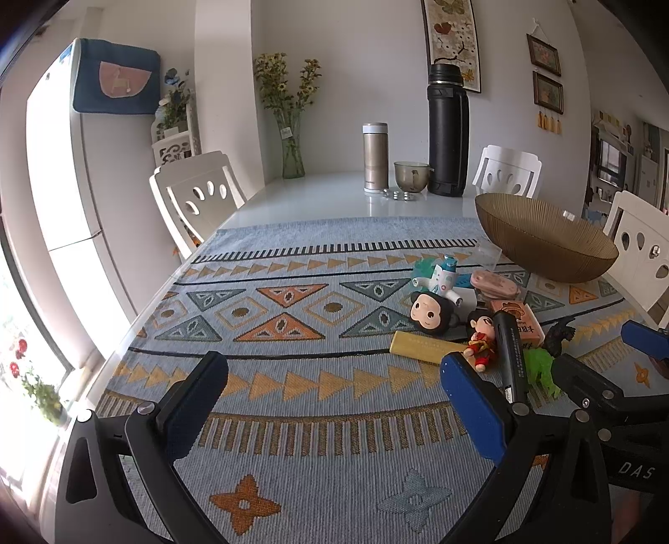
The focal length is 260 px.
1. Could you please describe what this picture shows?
A wide-angle view from a gripper shows a dining table with a patterned cloth, a pile of small toys and other items, a brown bowl, a cup and flasks, with white chairs around it.
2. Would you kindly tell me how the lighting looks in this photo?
Soft indoor daylight, very bright at the left edge.
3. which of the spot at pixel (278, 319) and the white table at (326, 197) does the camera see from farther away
The white table at (326, 197)
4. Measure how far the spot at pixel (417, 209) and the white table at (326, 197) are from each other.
238 mm
